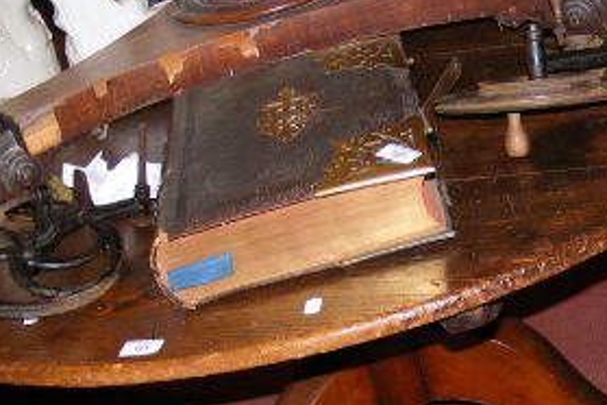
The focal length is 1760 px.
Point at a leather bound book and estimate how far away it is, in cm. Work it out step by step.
Location: (294, 173)
Endpoints: (153, 247), (418, 112)
Size in the image = √((418 - 153)² + (247 - 112)²) = 297 px
Actual size ≈ 31.3 cm
Depth = focal length · actual size / size in the image = 1760 · 31.3 / 297 = 185.5 cm
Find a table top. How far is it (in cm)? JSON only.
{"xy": [420, 281], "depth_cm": 180.0}
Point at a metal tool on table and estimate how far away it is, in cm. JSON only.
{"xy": [33, 240], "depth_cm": 199.0}
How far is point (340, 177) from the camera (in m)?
1.80
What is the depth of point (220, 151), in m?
1.95
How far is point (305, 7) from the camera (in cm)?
209.4
